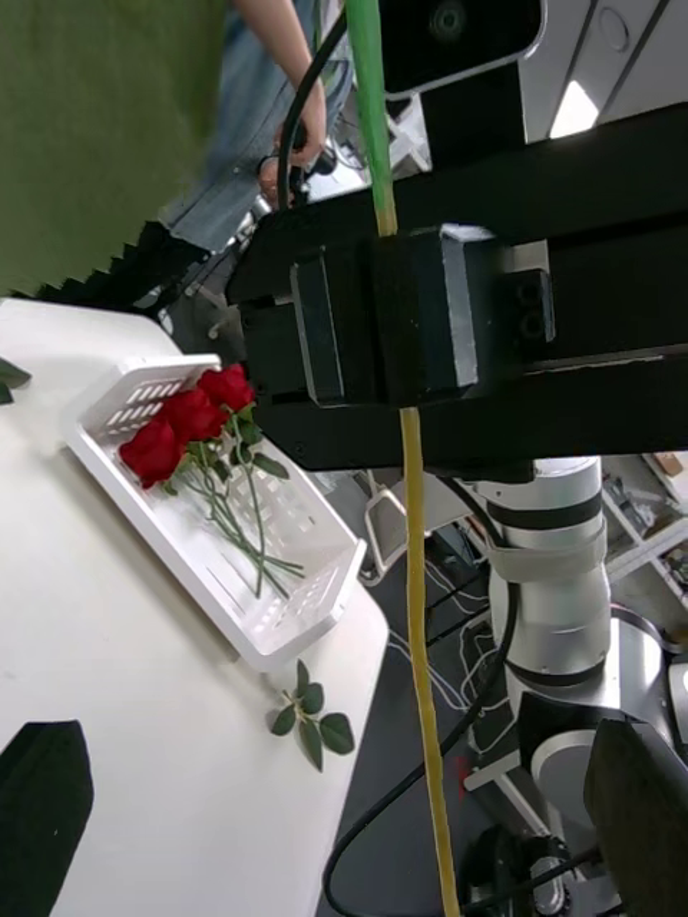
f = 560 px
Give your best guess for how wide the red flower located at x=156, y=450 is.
63 millimetres

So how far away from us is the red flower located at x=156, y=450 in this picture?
658 millimetres

